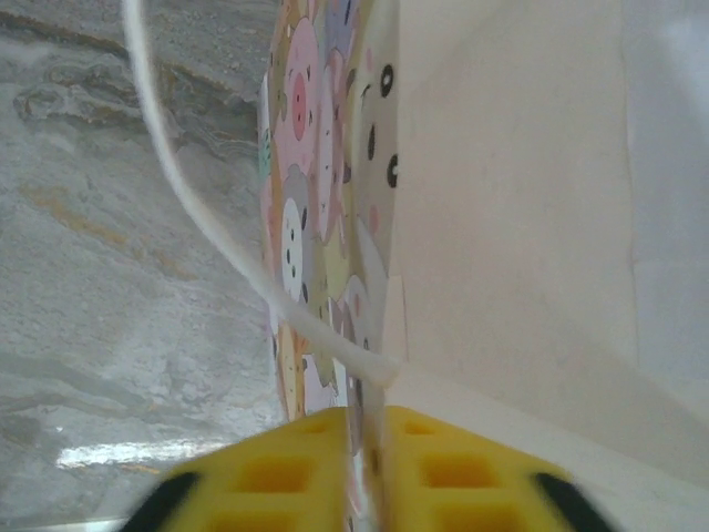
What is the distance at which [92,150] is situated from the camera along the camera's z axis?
11.69 inches

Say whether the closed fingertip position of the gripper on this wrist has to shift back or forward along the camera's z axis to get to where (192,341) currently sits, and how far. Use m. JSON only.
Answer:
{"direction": "forward", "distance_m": 0.220}

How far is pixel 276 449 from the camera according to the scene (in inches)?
2.79

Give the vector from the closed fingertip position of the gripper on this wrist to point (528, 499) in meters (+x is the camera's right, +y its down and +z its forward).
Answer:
(0.021, -0.004, -0.036)

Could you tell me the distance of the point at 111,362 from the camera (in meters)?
0.296

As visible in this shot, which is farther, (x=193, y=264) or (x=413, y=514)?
(x=193, y=264)

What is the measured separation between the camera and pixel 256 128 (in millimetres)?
332

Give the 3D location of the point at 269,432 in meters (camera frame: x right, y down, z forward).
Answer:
(-0.016, 0.029, 0.076)

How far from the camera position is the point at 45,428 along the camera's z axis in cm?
28.3

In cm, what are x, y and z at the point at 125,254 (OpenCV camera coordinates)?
(-16.3, -0.9, 30.1)

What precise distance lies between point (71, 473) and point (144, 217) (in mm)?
178

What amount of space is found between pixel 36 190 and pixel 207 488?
12.16 inches

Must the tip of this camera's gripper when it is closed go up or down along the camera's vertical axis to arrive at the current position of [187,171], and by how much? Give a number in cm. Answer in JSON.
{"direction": "up", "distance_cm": 10.4}

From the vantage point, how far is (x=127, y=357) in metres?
0.300

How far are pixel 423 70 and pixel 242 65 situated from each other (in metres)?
0.138

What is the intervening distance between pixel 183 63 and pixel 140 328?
194mm

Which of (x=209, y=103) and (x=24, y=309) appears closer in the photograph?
(x=24, y=309)

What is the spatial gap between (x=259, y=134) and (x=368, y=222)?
253mm

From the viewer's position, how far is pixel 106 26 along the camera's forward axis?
0.990 feet

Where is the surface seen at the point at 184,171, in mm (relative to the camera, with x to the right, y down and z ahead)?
(-128, -69, 315)

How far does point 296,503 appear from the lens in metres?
0.056

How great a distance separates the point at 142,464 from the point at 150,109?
0.251 m

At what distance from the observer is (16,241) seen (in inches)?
11.08

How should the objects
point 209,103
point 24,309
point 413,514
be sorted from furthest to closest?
point 209,103
point 24,309
point 413,514

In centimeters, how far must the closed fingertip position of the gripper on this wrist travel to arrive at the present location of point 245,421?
25.8

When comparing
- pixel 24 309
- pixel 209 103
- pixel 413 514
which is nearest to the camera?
pixel 413 514

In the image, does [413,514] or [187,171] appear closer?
[413,514]
